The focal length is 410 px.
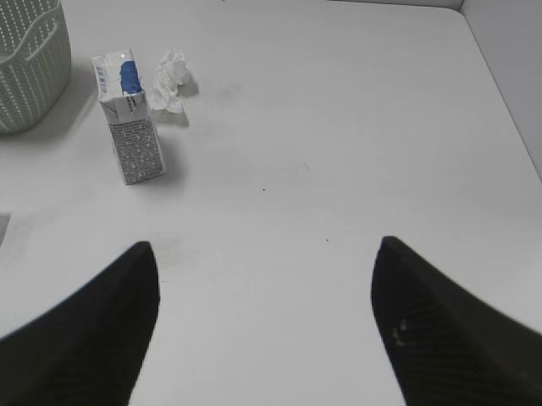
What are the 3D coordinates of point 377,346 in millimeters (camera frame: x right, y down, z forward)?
(79, 121, 318)

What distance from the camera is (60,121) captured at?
449 mm

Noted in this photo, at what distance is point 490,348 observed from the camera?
0.227ft

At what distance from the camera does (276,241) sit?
1.211 feet

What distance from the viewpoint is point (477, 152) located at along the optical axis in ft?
1.47

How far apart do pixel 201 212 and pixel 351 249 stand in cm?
14.1

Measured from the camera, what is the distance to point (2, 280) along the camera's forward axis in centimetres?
33.7

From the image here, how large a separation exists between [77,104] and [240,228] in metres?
0.25

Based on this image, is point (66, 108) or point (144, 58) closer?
point (66, 108)

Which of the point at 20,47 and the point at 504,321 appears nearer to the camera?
the point at 504,321

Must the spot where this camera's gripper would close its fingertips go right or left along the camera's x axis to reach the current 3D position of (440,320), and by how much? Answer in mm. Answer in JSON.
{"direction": "right", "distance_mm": 34}

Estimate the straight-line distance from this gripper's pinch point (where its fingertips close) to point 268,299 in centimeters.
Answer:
22.5

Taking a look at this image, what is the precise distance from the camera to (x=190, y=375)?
0.30m

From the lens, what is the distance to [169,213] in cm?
38.2

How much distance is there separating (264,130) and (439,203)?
0.19 metres

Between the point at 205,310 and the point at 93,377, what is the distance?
258 millimetres

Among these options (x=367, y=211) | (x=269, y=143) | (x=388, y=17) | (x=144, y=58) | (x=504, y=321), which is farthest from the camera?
(x=388, y=17)

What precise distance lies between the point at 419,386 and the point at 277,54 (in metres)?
0.50

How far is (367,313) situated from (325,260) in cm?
5.5

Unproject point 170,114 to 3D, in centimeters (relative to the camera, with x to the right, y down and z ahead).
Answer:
(-11.3, -8.1, 46.2)

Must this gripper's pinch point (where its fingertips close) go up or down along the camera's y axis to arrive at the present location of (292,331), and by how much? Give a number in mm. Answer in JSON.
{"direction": "down", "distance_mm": 86}

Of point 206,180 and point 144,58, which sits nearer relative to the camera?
point 206,180

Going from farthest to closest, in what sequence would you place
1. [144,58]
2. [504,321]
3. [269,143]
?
[144,58] > [269,143] > [504,321]

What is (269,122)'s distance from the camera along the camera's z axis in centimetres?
46.3

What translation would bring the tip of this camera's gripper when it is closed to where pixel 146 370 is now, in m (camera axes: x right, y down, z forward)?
(-0.089, 0.106, 0.179)

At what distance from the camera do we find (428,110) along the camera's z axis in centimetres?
48.6

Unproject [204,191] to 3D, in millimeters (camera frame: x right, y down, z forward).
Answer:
(-66, 4, 400)
